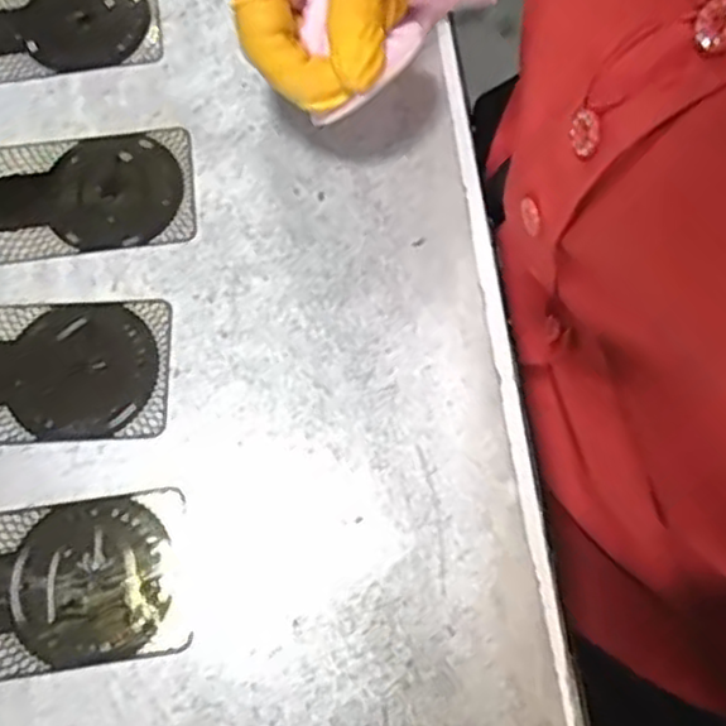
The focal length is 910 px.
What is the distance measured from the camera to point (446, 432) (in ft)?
0.98

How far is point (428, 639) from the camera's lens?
0.28 metres

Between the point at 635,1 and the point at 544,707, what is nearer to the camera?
the point at 635,1

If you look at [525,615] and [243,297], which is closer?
[525,615]

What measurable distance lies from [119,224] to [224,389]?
0.07m

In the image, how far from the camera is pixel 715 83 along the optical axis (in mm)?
187

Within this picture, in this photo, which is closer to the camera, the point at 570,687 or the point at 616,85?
the point at 616,85

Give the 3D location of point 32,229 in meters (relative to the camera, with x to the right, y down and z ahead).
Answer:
(-0.119, -0.048, 0.327)

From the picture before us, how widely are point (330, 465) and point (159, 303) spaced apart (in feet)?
0.27

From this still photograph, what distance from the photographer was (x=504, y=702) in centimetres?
27.2

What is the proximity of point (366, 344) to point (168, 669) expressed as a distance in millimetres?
117

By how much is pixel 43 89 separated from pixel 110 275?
88 millimetres

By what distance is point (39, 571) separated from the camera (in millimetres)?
288

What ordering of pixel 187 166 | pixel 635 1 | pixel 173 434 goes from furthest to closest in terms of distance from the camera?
1. pixel 187 166
2. pixel 173 434
3. pixel 635 1

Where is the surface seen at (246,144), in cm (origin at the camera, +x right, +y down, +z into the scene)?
(-4.4, -8.3, 33.8)

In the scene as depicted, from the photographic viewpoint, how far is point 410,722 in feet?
0.89

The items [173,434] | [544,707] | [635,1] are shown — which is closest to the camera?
[635,1]

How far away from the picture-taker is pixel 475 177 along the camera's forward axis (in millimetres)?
331

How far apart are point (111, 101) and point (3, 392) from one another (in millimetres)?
119

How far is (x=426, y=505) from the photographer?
0.29m

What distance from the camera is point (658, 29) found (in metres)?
0.20

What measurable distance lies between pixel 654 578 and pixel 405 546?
0.487 feet

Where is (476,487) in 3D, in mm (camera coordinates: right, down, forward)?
(36, 40, 293)
